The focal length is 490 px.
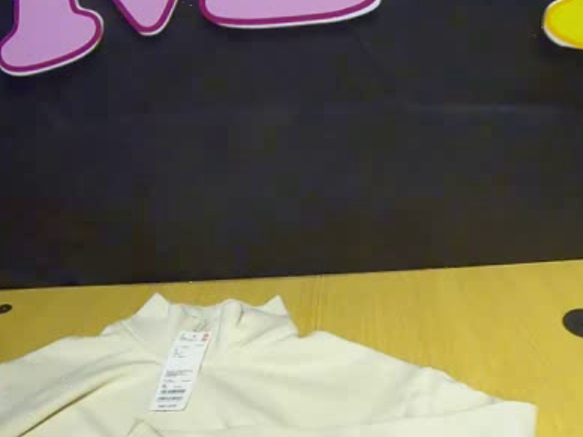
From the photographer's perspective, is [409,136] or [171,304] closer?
[409,136]

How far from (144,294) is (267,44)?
0.370 meters

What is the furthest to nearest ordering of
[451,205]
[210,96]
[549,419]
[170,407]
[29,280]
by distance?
[29,280]
[451,205]
[210,96]
[170,407]
[549,419]

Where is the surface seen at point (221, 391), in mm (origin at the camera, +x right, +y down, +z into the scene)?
(-69, 172, 407)

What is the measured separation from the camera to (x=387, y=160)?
47.8 centimetres

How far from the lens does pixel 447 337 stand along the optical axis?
44.0 centimetres

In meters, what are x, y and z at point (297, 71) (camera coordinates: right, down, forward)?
(0.000, -0.153, 0.425)

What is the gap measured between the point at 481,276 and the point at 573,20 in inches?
13.59

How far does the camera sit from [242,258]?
22.22 inches

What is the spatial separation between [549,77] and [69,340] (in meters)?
0.600

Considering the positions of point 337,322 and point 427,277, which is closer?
point 337,322

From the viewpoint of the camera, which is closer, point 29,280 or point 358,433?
point 358,433

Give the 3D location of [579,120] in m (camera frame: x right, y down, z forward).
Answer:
(0.290, -0.125, 0.429)

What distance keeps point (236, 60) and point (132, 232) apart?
9.96 inches

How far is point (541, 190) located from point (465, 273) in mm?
146

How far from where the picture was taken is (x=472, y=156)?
46.6 cm

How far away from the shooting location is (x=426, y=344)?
17.11 inches

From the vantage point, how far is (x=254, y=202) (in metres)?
0.517

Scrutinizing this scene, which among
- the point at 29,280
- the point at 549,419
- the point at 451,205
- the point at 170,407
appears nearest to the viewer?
the point at 549,419

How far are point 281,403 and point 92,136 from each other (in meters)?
0.345

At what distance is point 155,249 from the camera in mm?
561

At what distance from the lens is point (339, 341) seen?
17.37 inches

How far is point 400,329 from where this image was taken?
463 mm
